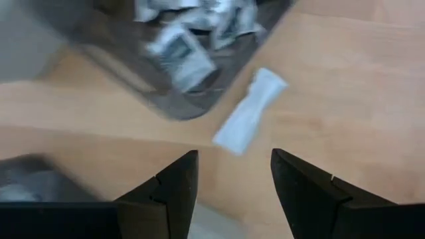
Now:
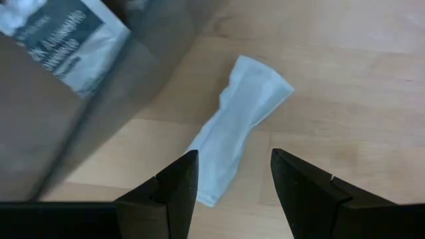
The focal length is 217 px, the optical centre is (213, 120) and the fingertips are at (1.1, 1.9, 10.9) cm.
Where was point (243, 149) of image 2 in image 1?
[259, 119]
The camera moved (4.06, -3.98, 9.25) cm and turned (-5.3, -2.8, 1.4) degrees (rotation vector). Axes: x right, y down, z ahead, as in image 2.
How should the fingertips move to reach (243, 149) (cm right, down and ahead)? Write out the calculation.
Match in image 1: (259, 119)
Lens distortion: small
Without the rotation = (259, 119) rotated by (5.3, 2.8, -1.4) degrees = (270, 97)
Shift in y = 97 - 149 = -52 px
Pixels from centre = 97 - 120 = -23 px
Depth = (focal length * move down - pixels from centre * move ahead) / shift = (217 * (-3.98) - (-23) * 9.25) / (-52) = (-863.66 - (-212.75)) / (-52) = -650.91 / (-52) = 12.5 cm
Right of the camera = (x - centre x) * depth / focal length = (243 - 213) * 12.5 / 217 = 1.7 cm
Down from the camera = (y - centre y) * depth / focal length = (149 - 120) * 12.5 / 217 = 1.7 cm
From the fingertips = (right, down, depth) - fingertips = (1.7, 1.7, 12.5) - (1.1, 1.9, 10.9) = (0.6, -0.2, 1.6) cm
Would closing now pinch that exact spot? no
